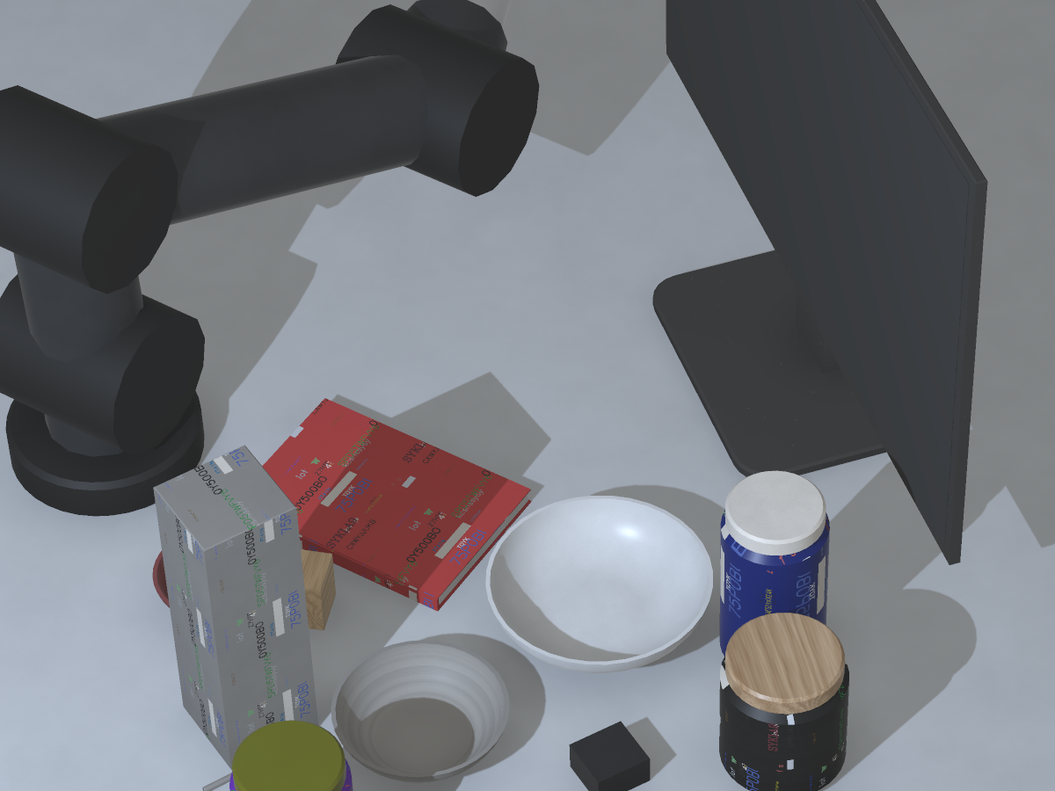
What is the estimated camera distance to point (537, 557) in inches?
111.31

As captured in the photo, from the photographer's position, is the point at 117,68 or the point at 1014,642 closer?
the point at 1014,642

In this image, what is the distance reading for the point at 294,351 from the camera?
300.0cm

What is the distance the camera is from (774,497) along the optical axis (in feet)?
8.818

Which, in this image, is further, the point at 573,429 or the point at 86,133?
the point at 573,429

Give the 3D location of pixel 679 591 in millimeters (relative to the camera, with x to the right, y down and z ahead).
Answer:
(105, 137, 2806)

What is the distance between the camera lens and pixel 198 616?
2636 mm

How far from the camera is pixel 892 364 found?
2.746 meters

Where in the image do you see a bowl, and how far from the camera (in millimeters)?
(599, 583), 2824 millimeters

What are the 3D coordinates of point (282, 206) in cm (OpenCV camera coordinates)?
(-18.9, -14.6, 311.3)

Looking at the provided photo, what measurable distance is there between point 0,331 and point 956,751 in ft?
2.389

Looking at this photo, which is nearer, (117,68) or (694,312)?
(694,312)

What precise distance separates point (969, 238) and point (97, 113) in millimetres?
919

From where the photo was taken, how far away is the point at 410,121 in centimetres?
289.8

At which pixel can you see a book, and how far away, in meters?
(392, 503), 2.871 meters

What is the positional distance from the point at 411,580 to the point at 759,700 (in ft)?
1.022

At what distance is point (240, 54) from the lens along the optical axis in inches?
127.59

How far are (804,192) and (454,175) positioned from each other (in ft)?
0.854

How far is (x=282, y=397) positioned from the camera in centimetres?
296.7
